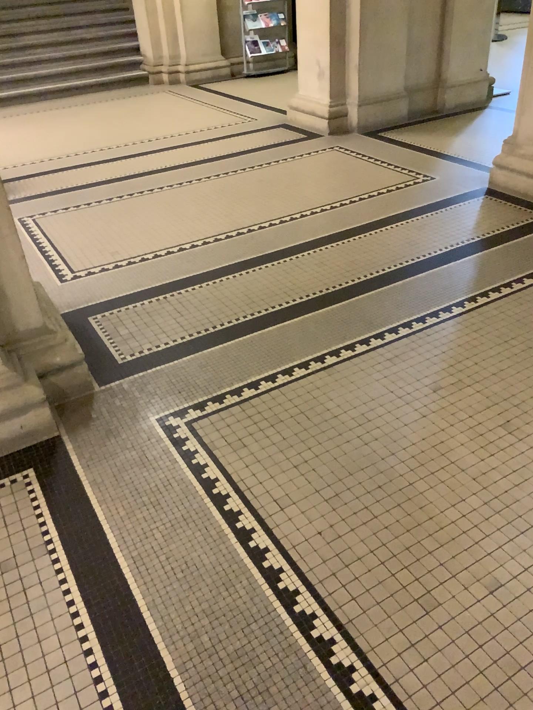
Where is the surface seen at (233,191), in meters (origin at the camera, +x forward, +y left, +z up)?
(4.36, 0.24, 1.14)

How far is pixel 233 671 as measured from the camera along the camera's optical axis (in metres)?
1.40

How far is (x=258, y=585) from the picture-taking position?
160 cm

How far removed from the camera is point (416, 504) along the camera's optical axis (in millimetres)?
1795

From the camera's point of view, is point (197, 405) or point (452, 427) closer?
point (452, 427)

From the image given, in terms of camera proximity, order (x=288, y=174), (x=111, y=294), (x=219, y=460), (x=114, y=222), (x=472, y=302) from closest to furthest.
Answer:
(x=219, y=460) < (x=472, y=302) < (x=111, y=294) < (x=114, y=222) < (x=288, y=174)

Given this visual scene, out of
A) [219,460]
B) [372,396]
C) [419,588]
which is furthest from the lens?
[372,396]

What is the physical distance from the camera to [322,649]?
143 cm

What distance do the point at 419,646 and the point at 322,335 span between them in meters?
1.44

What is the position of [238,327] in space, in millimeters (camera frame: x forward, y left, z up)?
(2740, 122, 92)

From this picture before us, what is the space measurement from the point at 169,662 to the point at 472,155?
4.57 metres

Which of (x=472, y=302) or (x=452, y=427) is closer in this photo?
(x=452, y=427)

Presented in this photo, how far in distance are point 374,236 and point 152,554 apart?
244 cm

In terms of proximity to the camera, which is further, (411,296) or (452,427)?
(411,296)

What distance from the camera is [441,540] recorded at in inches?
66.1

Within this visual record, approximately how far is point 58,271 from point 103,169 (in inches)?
73.0

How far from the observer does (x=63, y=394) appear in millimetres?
2293

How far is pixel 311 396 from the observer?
2.27 m

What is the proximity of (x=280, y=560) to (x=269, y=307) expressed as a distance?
146cm

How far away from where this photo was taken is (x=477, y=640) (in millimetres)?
1433

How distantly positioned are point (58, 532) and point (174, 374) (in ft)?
2.76

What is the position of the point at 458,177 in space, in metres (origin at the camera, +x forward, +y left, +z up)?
(4.32, -1.40, 1.23)

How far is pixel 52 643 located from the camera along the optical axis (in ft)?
4.90
